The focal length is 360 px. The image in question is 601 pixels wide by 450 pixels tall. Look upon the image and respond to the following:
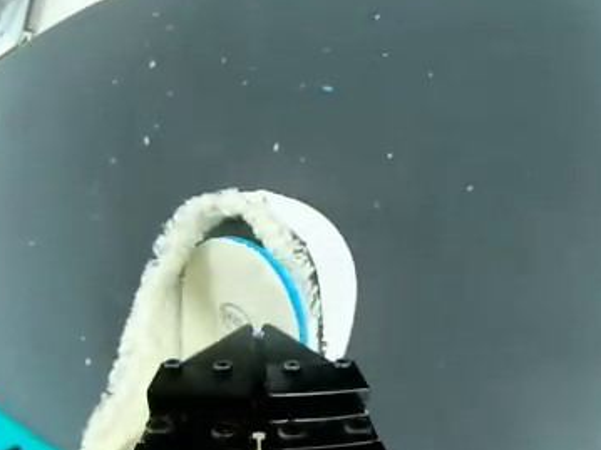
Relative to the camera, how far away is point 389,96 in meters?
0.138

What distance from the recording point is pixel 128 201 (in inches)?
6.86

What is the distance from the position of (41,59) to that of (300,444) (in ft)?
0.930

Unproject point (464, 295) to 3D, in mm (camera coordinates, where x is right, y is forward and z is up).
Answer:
(71, 139, -30)

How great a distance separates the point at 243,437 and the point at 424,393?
0.364 ft

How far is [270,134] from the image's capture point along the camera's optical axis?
15.2 centimetres

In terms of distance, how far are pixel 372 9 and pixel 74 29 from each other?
19.5 cm

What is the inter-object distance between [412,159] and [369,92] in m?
0.033

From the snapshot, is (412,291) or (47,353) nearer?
(412,291)

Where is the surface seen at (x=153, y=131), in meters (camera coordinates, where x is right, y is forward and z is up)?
(-0.075, 0.167, 0.048)

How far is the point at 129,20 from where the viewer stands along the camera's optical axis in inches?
6.53

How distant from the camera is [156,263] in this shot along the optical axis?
0.117m

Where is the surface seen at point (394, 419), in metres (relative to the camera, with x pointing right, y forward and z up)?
(0.048, 0.150, -0.094)

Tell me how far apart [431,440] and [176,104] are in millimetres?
214

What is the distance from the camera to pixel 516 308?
133 mm

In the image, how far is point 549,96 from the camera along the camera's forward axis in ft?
0.395

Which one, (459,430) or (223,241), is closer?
(223,241)

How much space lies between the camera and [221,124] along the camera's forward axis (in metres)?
0.157

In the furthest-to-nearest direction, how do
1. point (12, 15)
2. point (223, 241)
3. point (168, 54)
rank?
point (12, 15) → point (168, 54) → point (223, 241)

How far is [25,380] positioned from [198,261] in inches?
10.63

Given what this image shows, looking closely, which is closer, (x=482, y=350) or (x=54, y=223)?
(x=482, y=350)

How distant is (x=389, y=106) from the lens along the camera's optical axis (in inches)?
5.47

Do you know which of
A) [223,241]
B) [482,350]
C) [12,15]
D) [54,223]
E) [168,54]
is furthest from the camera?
[12,15]
